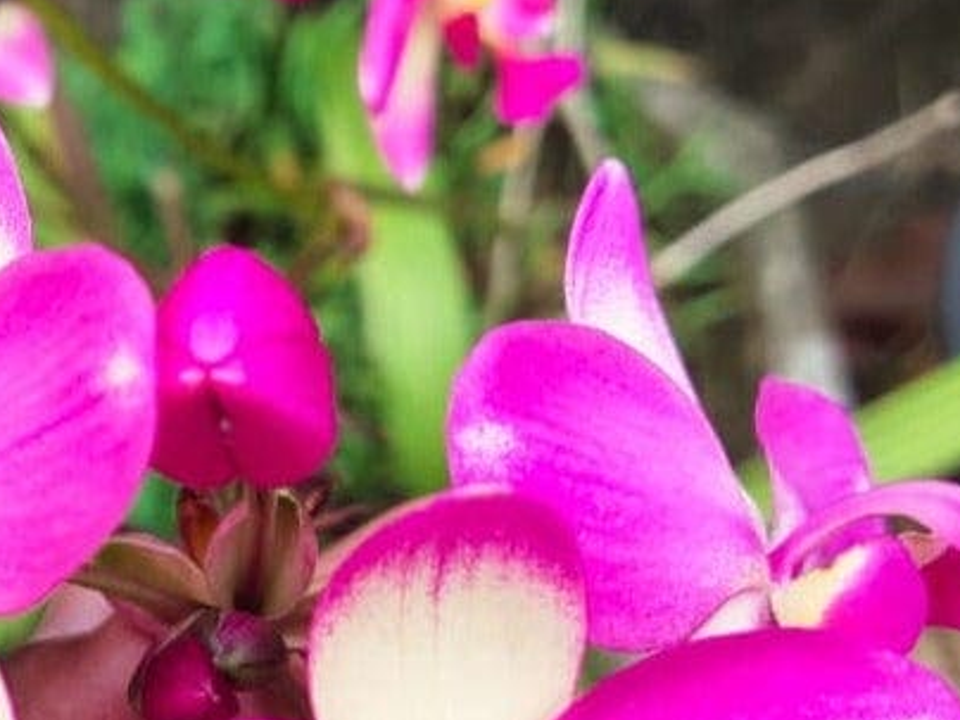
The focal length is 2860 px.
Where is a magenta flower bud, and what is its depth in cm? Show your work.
Location: (241, 376)
Endpoints: (224, 248), (255, 485)
Span in the image = √((255 - 224)² + (485 - 248)²) = 239 px
Physical span ≈ 1.4 cm
Distance from the camera = focal length × physical span / span in the image = 2860 × 1.4 / 239 = 16.8 cm
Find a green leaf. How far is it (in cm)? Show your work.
Location: (393, 267)
Endpoints: (326, 15), (445, 481)
Span in the image = √((445 - 326)² + (481 - 15)²) = 481 px
Physical span ≈ 5.3 cm
Distance from the camera = focal length × physical span / span in the image = 2860 × 5.3 / 481 = 31.5 cm
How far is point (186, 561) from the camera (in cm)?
18.6
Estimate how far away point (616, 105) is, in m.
0.373
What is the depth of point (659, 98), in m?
0.373
